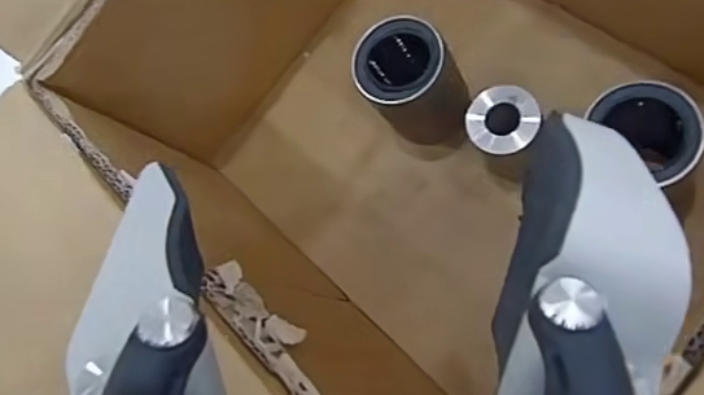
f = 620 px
Input: Does the black cylinder located at x=409, y=74 measure less than 3 cm from side to side? Return a boolean.
Output: False
Input: For this image, determine the depth of the black cylinder located at x=409, y=74. Give it in centimeters.
Output: ~34.0 cm
Input: Figure out the length of the black cylinder located at x=409, y=74. Give it in centimeters.
Output: ~7.7 cm
